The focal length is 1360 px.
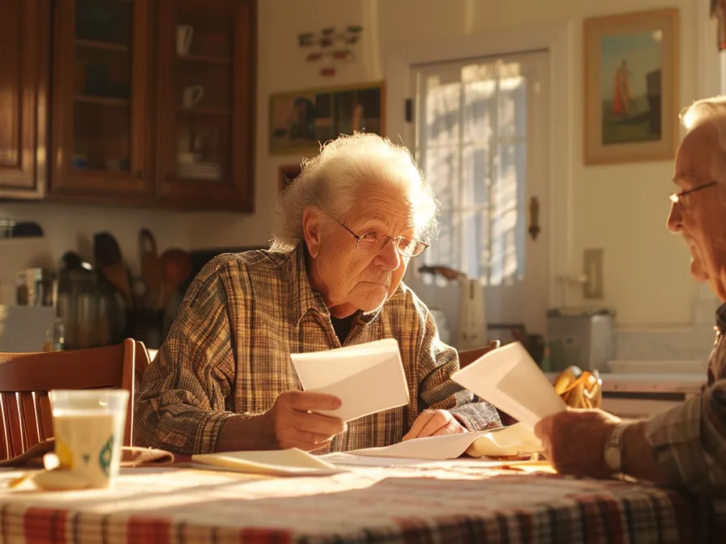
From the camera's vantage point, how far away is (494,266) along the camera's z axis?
4.67 metres

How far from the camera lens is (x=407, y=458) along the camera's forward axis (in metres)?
1.82

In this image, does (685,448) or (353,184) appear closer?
(685,448)

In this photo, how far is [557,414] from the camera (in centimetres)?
151

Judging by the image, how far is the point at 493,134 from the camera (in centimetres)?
471

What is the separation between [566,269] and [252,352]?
7.98 feet

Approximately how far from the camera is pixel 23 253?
5203mm

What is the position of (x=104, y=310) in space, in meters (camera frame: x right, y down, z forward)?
(-0.98, 0.15, 5.28)

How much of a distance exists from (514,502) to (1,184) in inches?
154

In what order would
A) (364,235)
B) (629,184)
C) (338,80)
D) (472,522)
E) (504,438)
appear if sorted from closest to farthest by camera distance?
(472,522), (504,438), (364,235), (629,184), (338,80)

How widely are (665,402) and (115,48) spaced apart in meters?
2.57

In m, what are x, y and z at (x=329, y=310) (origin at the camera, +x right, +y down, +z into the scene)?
(-0.06, 0.07, 2.35)

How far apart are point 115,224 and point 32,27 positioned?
910mm

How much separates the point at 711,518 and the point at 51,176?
3935mm

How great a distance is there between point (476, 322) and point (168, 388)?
8.00ft

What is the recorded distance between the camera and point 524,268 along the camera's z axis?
15.0 ft

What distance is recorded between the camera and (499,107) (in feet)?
15.4

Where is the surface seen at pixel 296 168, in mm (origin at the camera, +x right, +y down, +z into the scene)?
(-253, -396, 5255)

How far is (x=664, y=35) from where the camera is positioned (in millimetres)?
4255

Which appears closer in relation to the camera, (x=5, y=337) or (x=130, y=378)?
(x=130, y=378)

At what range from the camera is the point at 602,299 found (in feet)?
14.4

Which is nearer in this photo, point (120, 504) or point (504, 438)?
point (120, 504)

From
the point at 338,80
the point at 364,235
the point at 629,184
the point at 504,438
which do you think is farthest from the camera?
the point at 338,80
